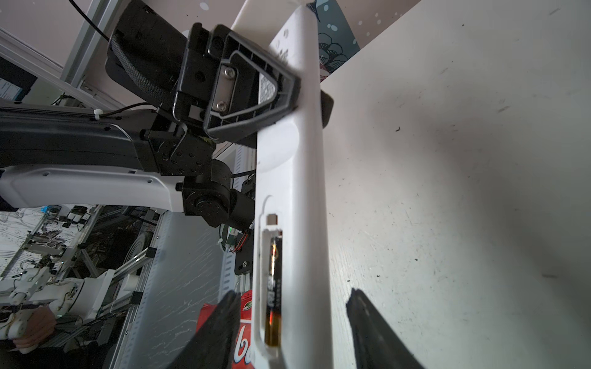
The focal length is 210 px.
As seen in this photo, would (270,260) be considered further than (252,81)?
No

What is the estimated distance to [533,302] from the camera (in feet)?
0.516

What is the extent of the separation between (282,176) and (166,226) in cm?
74.9

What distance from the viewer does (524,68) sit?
0.745 feet

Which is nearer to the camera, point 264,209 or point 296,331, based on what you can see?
point 296,331

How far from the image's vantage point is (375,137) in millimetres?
317

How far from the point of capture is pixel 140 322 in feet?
1.751

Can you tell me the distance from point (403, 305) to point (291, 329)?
0.175 m

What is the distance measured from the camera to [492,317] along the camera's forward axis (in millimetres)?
167

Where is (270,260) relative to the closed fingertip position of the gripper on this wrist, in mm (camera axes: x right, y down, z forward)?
(-11, -15, 5)

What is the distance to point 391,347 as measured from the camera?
6.2cm

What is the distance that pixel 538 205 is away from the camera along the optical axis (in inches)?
6.97

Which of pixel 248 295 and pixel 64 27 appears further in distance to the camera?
pixel 64 27

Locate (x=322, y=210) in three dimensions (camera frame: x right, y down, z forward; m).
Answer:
(0.013, 0.013, 0.095)

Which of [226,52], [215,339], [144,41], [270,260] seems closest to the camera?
[215,339]

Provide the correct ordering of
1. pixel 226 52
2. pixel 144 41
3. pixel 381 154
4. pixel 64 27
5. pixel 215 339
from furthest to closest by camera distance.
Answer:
pixel 64 27, pixel 381 154, pixel 144 41, pixel 226 52, pixel 215 339

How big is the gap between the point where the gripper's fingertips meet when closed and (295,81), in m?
0.094

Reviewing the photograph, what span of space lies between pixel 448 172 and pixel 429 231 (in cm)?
6.7

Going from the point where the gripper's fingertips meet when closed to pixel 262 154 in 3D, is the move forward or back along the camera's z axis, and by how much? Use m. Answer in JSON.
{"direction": "forward", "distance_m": 0.029}

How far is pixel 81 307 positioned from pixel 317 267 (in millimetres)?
1079

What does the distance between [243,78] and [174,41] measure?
0.103 m

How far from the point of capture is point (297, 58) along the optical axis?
0.108 m

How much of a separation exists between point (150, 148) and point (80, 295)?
896 millimetres

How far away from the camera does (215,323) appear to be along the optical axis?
7.2 cm

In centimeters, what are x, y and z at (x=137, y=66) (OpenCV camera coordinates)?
(-13.3, -9.1, 17.5)

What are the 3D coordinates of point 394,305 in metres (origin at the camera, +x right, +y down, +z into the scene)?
(0.102, 0.119, 0.212)

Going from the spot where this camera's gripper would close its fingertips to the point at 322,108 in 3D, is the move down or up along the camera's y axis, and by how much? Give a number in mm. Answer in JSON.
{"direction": "up", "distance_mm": 87}
